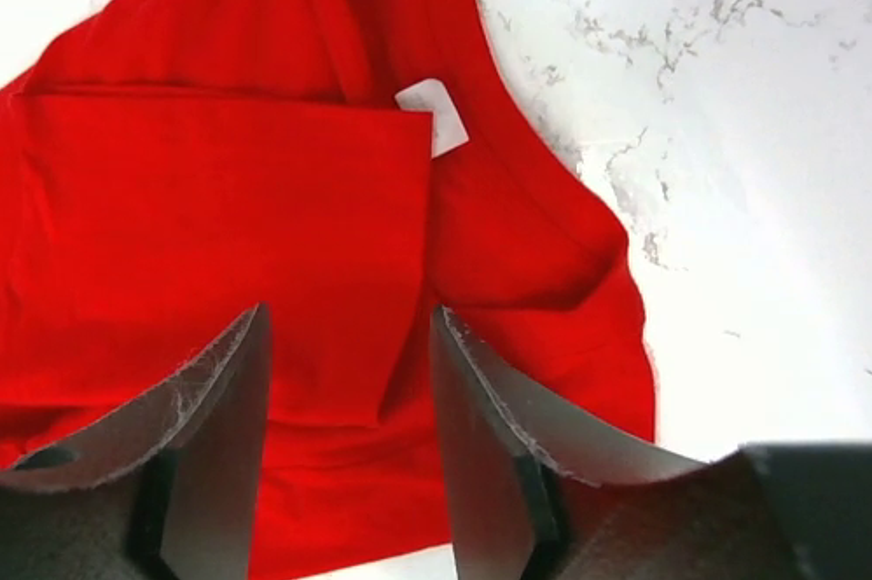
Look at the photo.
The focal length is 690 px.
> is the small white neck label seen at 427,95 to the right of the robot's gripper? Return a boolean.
true
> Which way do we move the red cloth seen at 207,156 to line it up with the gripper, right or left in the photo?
right
